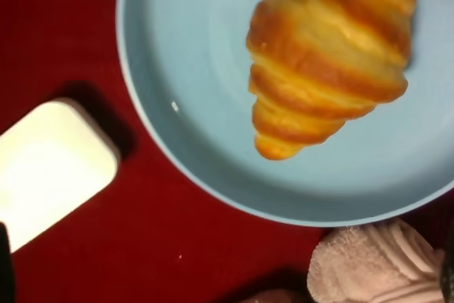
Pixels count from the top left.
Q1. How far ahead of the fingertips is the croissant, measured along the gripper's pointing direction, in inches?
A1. 4.4

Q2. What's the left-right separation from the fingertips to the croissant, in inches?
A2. 1.8 right

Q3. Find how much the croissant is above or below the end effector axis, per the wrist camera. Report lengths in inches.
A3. 1.0 up

